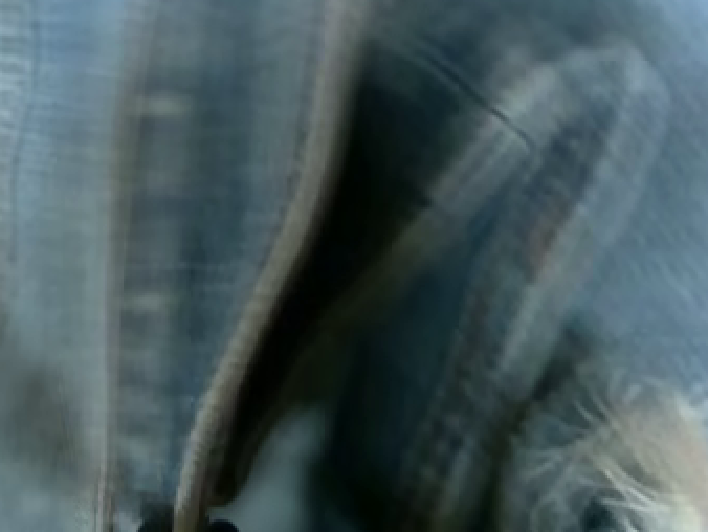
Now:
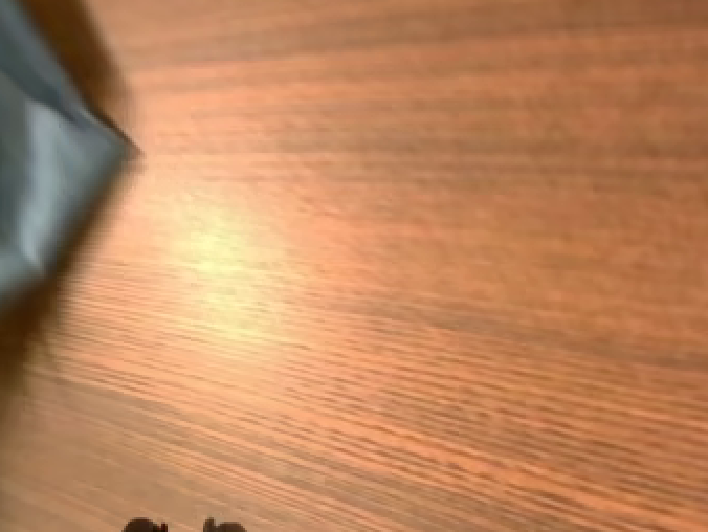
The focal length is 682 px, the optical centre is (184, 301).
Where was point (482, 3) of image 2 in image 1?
out of view
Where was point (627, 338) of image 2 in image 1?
out of view
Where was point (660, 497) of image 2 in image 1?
out of view
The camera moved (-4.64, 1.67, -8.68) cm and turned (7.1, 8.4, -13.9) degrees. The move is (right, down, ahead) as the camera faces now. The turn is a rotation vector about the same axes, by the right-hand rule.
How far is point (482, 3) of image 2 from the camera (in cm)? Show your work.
Same point in image 1: out of view, so can't triangulate
Depth ≈ 23.6 cm
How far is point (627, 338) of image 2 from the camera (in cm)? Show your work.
Same point in image 1: out of view, so can't triangulate
Depth ≈ 20.1 cm
